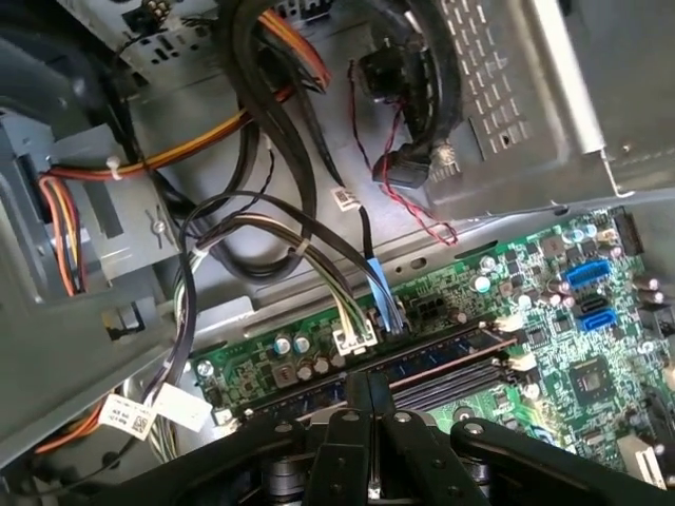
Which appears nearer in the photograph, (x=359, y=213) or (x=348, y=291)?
(x=348, y=291)

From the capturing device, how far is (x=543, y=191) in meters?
0.114

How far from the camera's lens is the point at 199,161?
227 mm

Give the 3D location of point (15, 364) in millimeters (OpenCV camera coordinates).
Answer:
(-87, 29, 111)

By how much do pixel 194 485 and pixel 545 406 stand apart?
202 millimetres

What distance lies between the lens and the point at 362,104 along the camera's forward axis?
22.6 centimetres

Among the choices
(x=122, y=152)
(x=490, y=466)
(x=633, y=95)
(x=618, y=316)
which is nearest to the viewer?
(x=490, y=466)

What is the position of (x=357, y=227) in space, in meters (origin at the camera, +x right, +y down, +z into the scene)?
(0.010, -0.017, 0.229)

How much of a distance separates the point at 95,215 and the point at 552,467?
17.6cm

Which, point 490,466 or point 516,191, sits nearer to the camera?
point 490,466

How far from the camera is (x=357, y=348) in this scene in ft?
0.645

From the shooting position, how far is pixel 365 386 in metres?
0.143

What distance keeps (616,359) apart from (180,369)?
226 millimetres

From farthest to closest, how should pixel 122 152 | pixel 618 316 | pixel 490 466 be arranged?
pixel 618 316
pixel 122 152
pixel 490 466

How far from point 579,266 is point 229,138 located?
0.199 metres

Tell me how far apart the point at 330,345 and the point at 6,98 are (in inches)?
6.62

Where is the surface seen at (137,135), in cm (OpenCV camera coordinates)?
(-11.0, -6.7, 22.8)

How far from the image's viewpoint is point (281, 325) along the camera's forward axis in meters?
0.218

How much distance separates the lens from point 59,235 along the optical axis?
19.8 cm

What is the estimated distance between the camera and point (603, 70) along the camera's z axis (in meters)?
0.209

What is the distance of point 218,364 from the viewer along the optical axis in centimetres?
21.8

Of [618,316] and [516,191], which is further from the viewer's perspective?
[618,316]

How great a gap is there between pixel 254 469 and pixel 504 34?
0.394 ft
